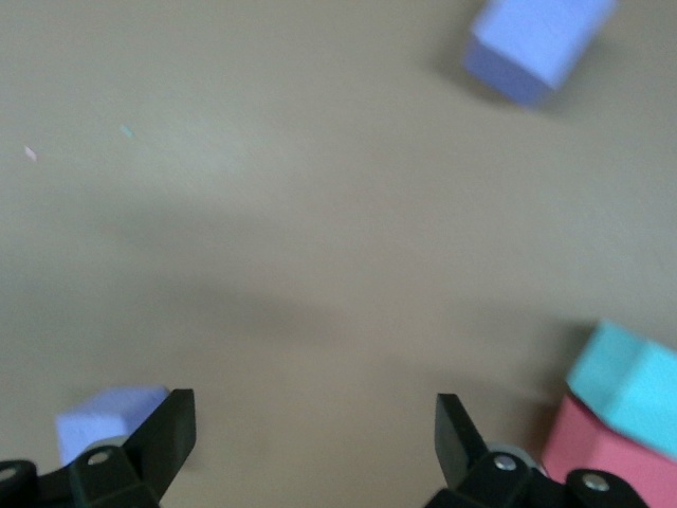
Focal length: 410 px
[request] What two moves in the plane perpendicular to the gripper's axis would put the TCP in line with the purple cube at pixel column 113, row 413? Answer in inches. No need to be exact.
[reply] Left: 7in; down: 3in.
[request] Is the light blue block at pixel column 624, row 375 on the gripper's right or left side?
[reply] Right.
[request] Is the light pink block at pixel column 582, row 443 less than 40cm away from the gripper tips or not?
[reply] Yes.
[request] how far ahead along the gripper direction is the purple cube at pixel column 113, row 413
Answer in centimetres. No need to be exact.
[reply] Approx. 16cm.
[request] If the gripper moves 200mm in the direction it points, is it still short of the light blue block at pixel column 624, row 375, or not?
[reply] No.
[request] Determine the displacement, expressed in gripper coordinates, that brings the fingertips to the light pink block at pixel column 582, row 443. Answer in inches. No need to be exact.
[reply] Right: 7in; down: 3in; forward: 5in.
